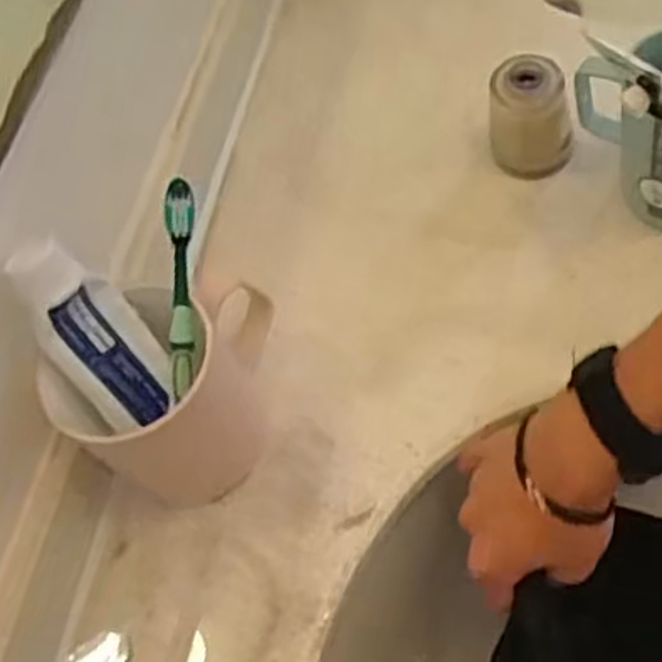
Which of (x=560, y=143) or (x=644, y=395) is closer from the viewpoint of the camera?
(x=644, y=395)

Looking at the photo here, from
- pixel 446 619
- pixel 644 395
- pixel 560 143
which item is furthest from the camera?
pixel 446 619

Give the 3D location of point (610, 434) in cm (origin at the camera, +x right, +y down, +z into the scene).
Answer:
(12.5, 4.7, 41.5)

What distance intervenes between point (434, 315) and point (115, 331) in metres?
0.19

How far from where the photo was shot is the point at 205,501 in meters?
0.56

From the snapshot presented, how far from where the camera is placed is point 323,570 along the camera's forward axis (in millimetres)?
526

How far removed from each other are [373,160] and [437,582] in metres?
0.29

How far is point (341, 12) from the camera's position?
2.329 feet

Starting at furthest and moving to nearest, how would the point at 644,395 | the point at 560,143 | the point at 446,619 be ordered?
1. the point at 446,619
2. the point at 560,143
3. the point at 644,395

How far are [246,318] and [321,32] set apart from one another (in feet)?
0.90

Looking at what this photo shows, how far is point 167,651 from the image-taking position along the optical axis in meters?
0.52

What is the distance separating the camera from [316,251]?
620mm

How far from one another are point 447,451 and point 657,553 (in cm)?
17.7

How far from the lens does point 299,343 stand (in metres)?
0.60

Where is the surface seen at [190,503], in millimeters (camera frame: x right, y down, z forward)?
(-73, 93, 555)

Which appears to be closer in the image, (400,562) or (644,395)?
(644,395)

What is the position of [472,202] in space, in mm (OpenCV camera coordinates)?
(93, -84, 611)

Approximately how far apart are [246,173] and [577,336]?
25.2 cm

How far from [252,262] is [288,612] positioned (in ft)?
0.71

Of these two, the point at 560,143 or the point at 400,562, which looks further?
the point at 400,562

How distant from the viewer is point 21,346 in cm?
50.9

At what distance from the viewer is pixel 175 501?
1.821 feet

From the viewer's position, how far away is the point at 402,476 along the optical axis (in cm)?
54.1
